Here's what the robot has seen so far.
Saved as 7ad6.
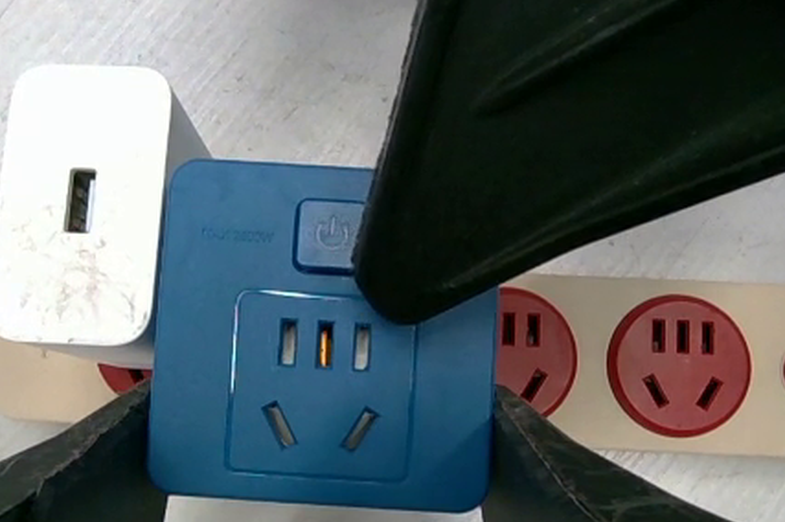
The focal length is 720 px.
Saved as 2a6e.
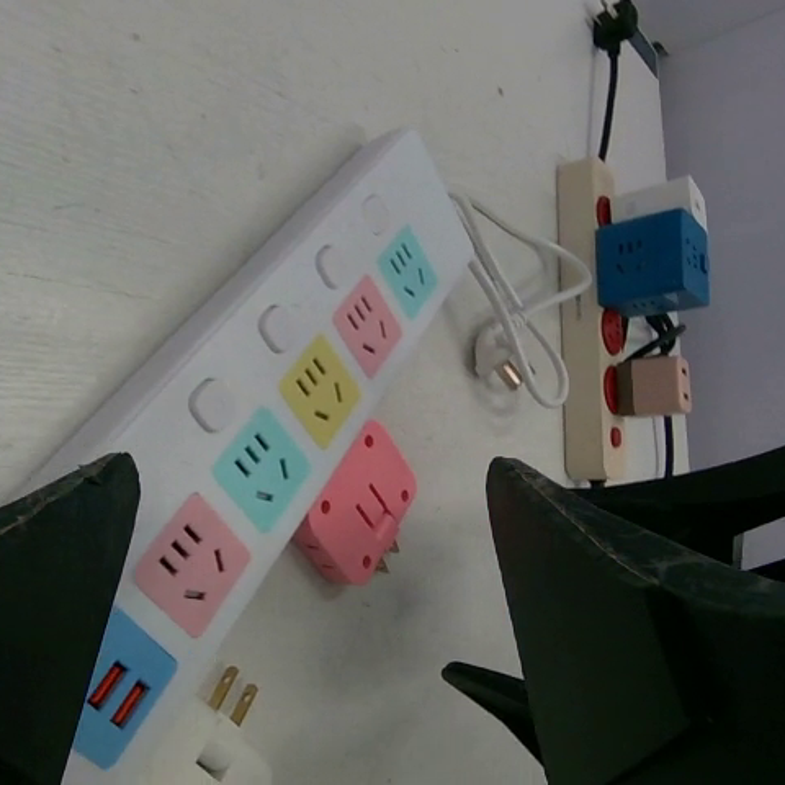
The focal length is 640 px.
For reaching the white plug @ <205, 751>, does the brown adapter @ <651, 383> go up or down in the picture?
down
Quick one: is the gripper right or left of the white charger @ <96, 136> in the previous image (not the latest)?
right
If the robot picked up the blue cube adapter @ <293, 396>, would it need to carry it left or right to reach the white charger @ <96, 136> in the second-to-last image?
left
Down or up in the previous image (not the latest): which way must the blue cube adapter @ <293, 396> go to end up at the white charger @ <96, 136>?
up
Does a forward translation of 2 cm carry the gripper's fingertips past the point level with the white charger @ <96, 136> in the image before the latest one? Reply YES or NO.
NO.
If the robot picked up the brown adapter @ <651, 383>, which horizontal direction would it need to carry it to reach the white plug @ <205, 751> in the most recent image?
left
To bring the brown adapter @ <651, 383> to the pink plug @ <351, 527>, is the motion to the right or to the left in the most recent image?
left
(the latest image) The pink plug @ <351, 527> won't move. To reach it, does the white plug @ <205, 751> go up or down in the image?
up
